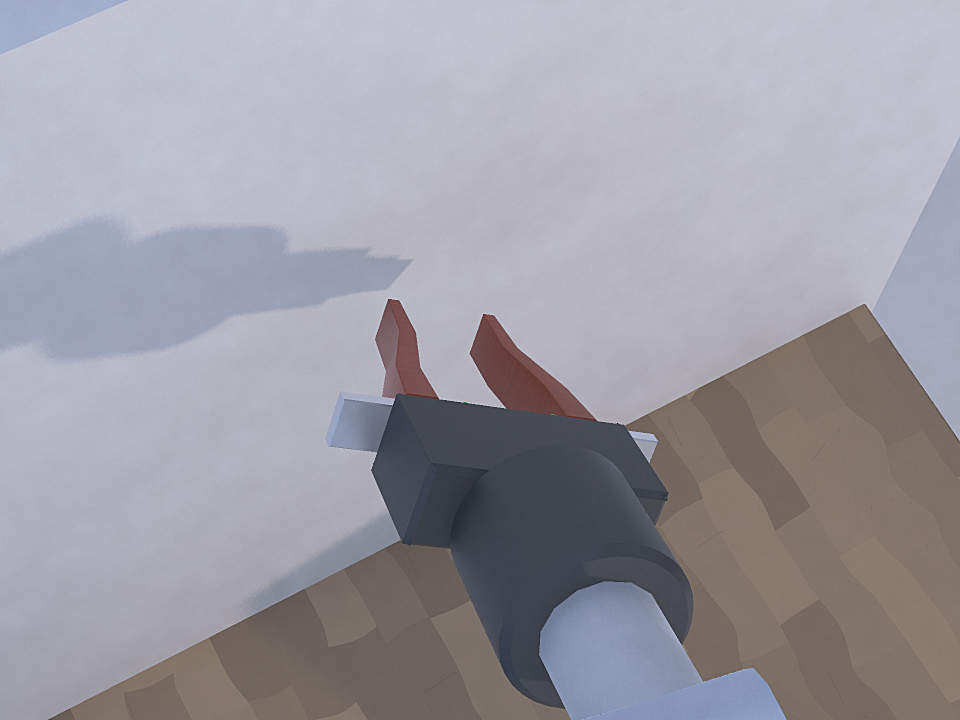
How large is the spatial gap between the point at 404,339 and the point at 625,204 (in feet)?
0.56

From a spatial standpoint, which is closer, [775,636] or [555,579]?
[555,579]

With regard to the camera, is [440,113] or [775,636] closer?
[440,113]

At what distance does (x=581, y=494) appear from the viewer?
610mm

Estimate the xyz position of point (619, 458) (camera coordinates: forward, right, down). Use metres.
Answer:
(0.676, 0.048, 0.034)

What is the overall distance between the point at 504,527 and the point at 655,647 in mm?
69

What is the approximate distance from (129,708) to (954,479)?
19.15 inches

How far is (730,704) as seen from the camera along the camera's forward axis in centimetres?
53.1

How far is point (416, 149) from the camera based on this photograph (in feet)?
2.33

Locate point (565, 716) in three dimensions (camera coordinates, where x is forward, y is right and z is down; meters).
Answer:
(1.065, 0.047, 0.195)

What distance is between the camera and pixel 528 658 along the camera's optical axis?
1.961 feet

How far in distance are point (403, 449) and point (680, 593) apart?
0.11 m

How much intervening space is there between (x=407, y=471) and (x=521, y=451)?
0.04 metres

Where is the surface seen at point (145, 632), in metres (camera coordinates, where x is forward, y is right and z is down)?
(1.016, -0.175, 0.142)

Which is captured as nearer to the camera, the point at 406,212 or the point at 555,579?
the point at 555,579

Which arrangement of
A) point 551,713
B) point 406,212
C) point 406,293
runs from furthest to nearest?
point 551,713 > point 406,293 > point 406,212

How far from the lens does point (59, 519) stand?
0.83m

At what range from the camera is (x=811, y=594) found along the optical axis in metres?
1.10

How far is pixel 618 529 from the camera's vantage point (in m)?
0.60

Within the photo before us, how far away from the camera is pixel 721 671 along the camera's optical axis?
3.537ft

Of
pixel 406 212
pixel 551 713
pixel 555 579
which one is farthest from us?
pixel 551 713

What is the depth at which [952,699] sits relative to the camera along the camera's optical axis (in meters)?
1.08
